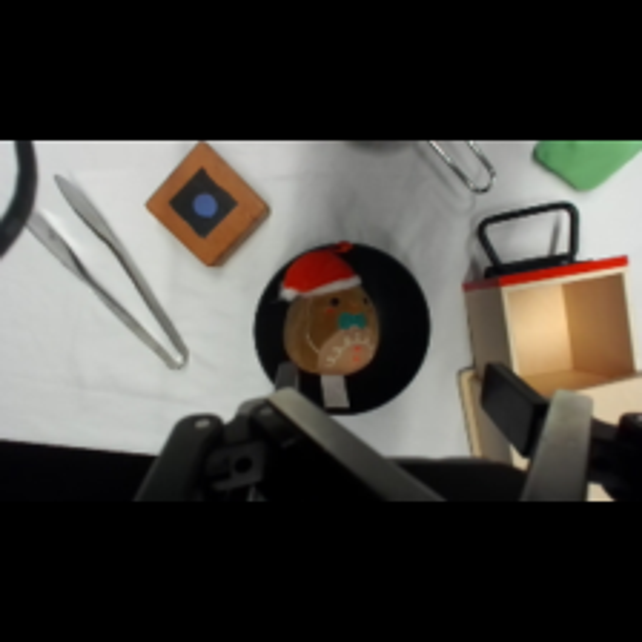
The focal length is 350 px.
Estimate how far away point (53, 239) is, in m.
0.378
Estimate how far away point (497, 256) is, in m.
0.357
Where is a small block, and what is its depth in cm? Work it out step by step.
Position in the image: (204, 202)
Edges: (174, 173), (243, 242)
Apparent size = √((243 − 174)² + (242 − 173)²) = 98 px
True size ≈ 9.3 cm
Depth = focal length × true size / apparent size = 350 × 9.3 / 98 = 33.2 cm
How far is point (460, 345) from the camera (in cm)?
41.4
